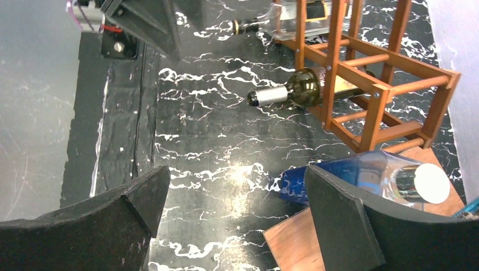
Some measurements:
[request] Is it false that the olive-green wine bottle @ (303, 88) is closer to the camera than the blue bottle @ (411, 182)?
[reply] yes
[request] Numbering them 1 and 2 from the left in this photo, which gets number 1, the blue bottle @ (411, 182) or the olive-green wine bottle @ (303, 88)?
[reply] the olive-green wine bottle
[request] A curtain drawn sideways across the camera's view hides the blue bottle @ (411, 182) sooner than the olive-green wine bottle @ (303, 88). Was it drawn from the left or right?
[reply] right
[request] If the picture were mirrored top-to-bottom, would the blue bottle @ (411, 182) then sit nearer the top edge than the olive-green wine bottle @ (303, 88)?
[reply] yes
[request] If someone said the blue bottle @ (411, 182) is farther from the camera than the olive-green wine bottle @ (303, 88), would they be wrong or right?
[reply] wrong
[request] After exchanging the two side halves of this picture, would the right half contain the part of the wine rack @ (419, 132)?
[reply] no
